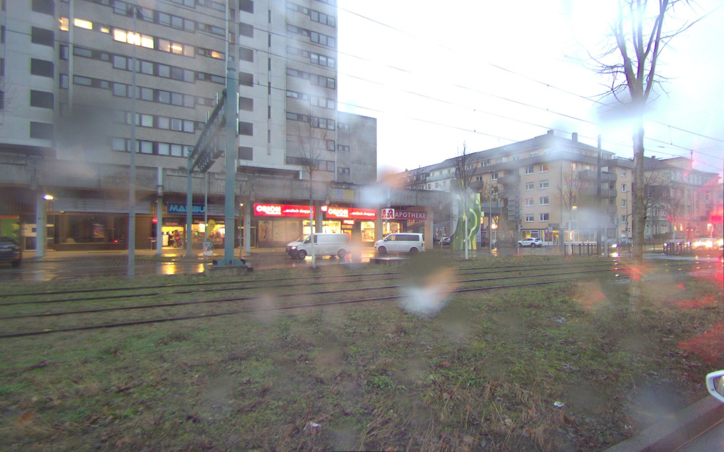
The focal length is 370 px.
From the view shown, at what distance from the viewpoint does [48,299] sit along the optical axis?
752cm

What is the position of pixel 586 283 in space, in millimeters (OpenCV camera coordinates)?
(6182, 1456, 10372)

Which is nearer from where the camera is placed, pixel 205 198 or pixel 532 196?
pixel 205 198

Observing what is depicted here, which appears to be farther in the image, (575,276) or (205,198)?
(205,198)

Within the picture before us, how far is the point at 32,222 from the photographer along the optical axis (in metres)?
31.3

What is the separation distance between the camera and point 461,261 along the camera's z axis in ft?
57.5

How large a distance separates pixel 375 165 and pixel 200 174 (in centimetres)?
3716

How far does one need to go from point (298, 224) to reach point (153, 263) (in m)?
14.8

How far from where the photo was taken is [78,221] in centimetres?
4231

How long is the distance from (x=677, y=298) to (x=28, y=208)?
4125 centimetres

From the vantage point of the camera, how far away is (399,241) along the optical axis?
34.7 meters

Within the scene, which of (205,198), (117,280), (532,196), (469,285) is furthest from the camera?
(532,196)

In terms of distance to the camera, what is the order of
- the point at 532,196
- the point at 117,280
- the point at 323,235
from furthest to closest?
the point at 532,196 → the point at 323,235 → the point at 117,280

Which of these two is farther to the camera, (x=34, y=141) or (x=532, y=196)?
(x=532, y=196)

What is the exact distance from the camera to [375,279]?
10910 mm

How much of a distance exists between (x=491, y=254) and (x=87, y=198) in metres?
29.9

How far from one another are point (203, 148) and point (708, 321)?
20.8 metres

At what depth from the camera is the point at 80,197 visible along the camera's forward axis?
27956 mm

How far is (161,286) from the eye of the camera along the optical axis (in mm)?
9447

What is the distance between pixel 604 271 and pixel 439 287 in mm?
8548

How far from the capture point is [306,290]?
892 cm

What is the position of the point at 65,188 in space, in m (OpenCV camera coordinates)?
(-25.66, -3.32, 31.79)

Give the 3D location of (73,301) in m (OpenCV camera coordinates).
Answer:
(-5.69, 1.37, 7.26)
